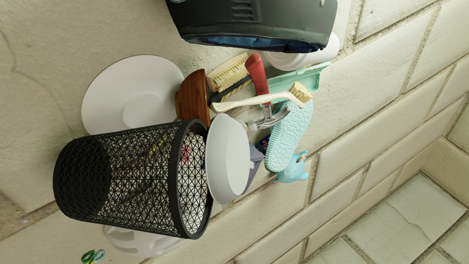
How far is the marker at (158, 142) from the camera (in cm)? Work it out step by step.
Edges: (179, 120), (142, 159)
Physical size across the line of sight ≈ 13.0 cm
Apparent size = √((179 - 142)² + (159 - 120)²) = 54 px
Focal length ≈ 340 px
Distance from the camera = focal length × physical size / apparent size = 340 × 13.0 / 54 = 81.9 cm
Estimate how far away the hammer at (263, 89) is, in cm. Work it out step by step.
Edges: (247, 58), (282, 120)
Physical size across the line of sight ≈ 17.9 cm
Apparent size = √((282 - 247)² + (120 - 58)²) = 71 px
Distance from the camera = focal length × physical size / apparent size = 340 × 17.9 / 71 = 85.7 cm
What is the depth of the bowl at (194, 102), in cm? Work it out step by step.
Edges: (202, 68), (207, 128)
Physical size across the line of sight ≈ 13.0 cm
Apparent size = √((207 - 202)² + (128 - 68)²) = 60 px
Distance from the camera = focal length × physical size / apparent size = 340 × 13.0 / 60 = 73.7 cm
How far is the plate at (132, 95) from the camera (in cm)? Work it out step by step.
Edges: (82, 99), (182, 82)
Physical size across the line of sight ≈ 21.1 cm
Apparent size = √((182 - 82)² + (99 - 82)²) = 101 px
Distance from the camera = focal length × physical size / apparent size = 340 × 21.1 / 101 = 71.0 cm
